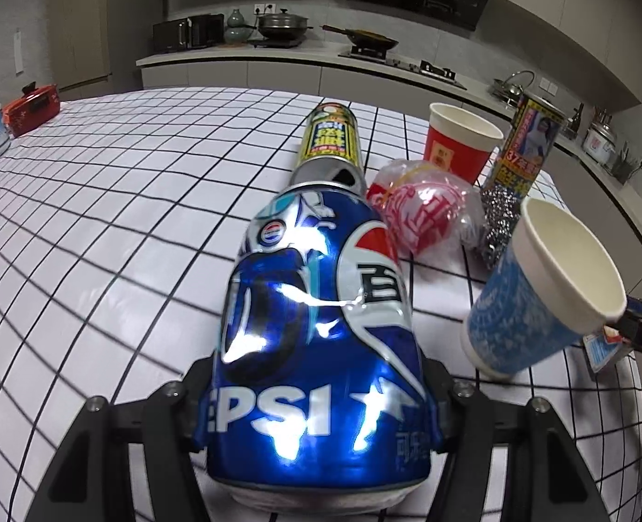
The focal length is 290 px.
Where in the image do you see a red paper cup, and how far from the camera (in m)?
(458, 139), 0.196 m

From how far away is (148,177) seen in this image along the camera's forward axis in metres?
0.225

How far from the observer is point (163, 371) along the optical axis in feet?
0.388

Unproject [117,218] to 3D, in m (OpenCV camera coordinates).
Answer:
(-0.165, -0.034, 0.185)

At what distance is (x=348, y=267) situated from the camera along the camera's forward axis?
8.4 centimetres

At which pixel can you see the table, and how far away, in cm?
(93,223), 17.8 cm

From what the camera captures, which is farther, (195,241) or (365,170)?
(365,170)

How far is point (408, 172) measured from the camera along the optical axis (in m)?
0.174

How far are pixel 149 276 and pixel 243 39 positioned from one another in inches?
80.65

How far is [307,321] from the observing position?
7.6 cm

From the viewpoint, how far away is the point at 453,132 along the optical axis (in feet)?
0.636

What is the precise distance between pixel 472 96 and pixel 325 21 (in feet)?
3.675

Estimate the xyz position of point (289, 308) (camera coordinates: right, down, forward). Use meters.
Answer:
(-0.009, 0.014, 0.079)

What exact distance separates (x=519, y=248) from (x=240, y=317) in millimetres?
109

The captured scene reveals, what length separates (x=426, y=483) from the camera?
0.095m

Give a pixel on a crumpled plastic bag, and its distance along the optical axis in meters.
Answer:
(421, 213), 0.158 meters

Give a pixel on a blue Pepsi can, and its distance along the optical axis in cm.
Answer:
[319,339], 7.3 cm

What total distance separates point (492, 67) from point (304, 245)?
2.194 m

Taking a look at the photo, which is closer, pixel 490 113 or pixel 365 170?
pixel 365 170

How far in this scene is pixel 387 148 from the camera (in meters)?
0.309

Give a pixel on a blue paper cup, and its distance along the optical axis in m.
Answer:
(542, 288), 0.085 m

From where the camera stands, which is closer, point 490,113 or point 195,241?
point 195,241

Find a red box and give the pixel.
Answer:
(31, 106)
